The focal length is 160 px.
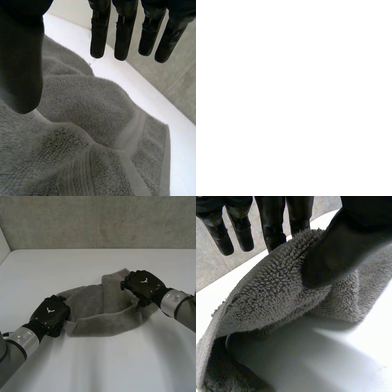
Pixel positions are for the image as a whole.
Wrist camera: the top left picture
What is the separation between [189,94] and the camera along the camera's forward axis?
1.869 feet

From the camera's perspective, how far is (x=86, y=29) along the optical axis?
0.886m

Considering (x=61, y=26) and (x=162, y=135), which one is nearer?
(x=162, y=135)

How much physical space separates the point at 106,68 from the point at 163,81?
0.242 metres

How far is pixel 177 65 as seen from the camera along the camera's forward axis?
59.8 cm

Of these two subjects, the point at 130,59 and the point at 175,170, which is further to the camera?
the point at 130,59

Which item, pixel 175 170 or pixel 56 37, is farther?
pixel 56 37

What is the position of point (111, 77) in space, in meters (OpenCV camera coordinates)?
(0.045, -0.070, 0.534)

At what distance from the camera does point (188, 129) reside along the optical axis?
1.639ft

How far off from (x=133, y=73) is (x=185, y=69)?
19.5 centimetres

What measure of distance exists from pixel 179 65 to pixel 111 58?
0.875 ft

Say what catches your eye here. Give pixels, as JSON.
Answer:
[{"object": "towel", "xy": [92, 122]}]

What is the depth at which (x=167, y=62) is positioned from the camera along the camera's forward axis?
2.054 ft

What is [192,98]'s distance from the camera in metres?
0.562

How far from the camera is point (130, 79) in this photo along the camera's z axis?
1.978ft

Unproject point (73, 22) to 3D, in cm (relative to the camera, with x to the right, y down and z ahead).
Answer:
(-12.9, -39.5, 83.2)

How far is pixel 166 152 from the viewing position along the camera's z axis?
11.69 inches

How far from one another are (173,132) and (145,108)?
0.096 m
